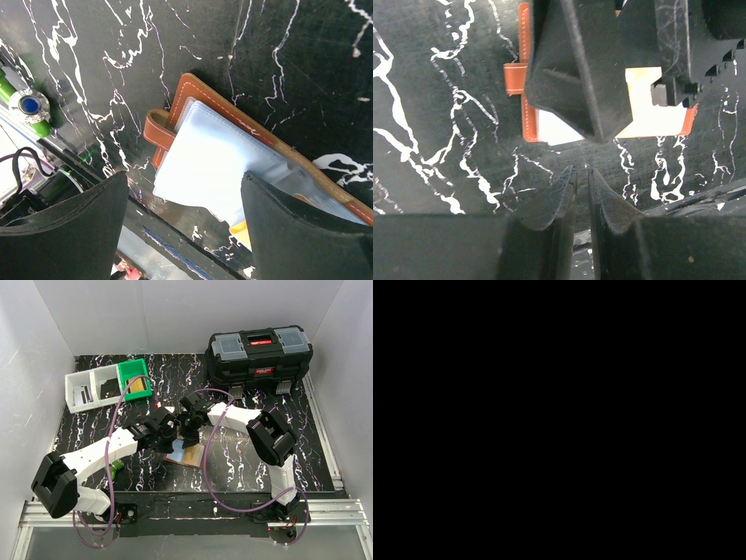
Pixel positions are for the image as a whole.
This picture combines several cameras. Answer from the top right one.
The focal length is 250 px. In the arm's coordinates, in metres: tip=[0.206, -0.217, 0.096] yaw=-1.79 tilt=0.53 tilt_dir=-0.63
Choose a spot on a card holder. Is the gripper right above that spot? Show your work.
Card holder: pixel (651, 113)
Going straight down, the gripper lands at: (561, 128)
Gap right in the picture ≈ 0.077 m
Gap up in the picture ≈ 0.012 m
Picture right, in the arm's axes = (cos(yaw), sin(yaw)) = (cos(-1.79), sin(-1.79)) = (-0.217, -0.976)
Picture up, in the arm's axes = (-sin(yaw), cos(yaw)) = (0.976, -0.217)
Move = gap right × picture right + gap up × picture up = 0.077 × (-0.217, -0.976) + 0.012 × (0.976, -0.217) = (-0.005, -0.078) m
Target = tip + move = (0.206, -0.217) + (-0.005, -0.078) = (0.201, -0.295) m
Distance to move = √((-0.005)² + (-0.078)²) = 0.078 m
Lined up (within 0.02 m)? 0.078 ≥ 0.02, so no
